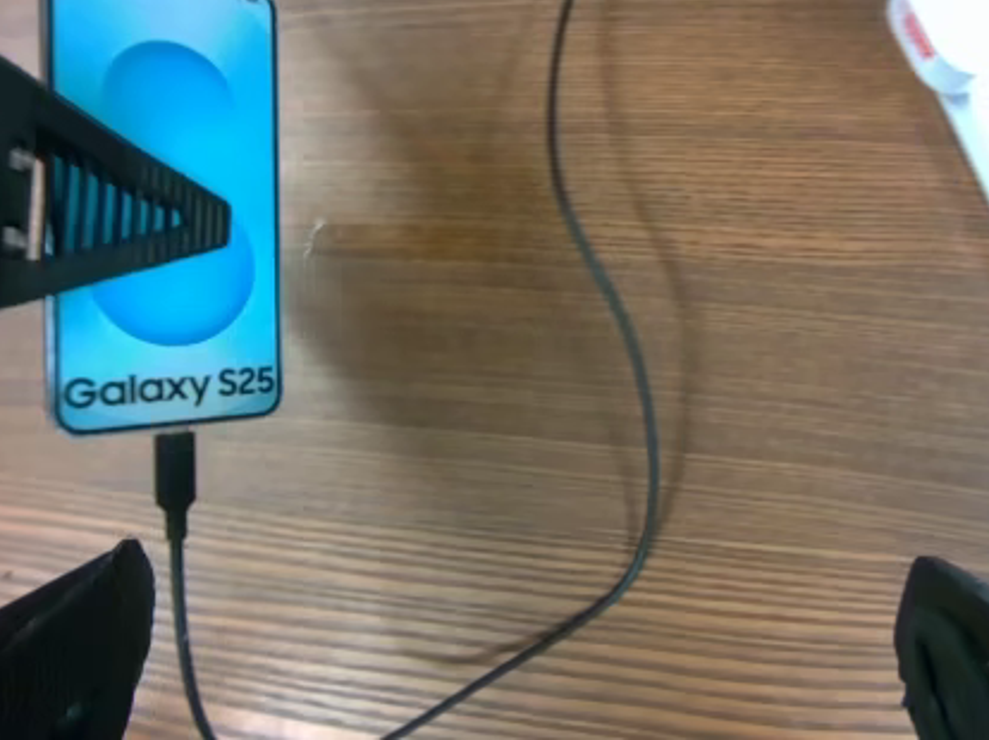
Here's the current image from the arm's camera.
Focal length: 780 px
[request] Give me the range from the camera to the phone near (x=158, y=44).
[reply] Somewhere near 0.234m.
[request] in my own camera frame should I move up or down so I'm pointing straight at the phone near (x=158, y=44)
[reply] Up, toward the phone near (x=158, y=44).
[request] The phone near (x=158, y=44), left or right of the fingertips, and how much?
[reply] Estimate: 0.112m left.
